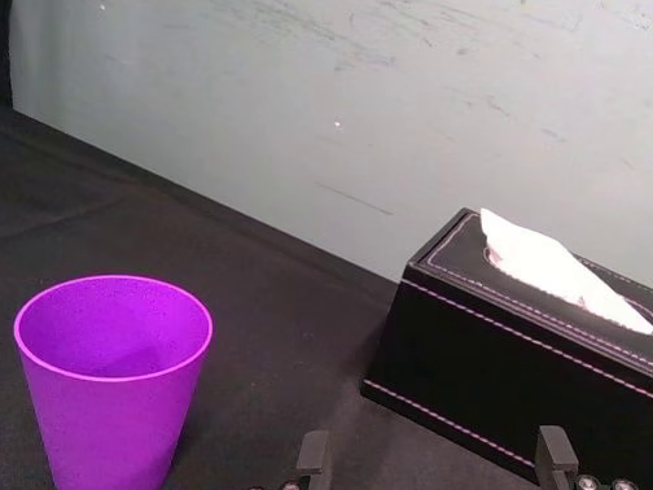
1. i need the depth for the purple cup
0.222 m.
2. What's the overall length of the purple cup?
0.093 m.
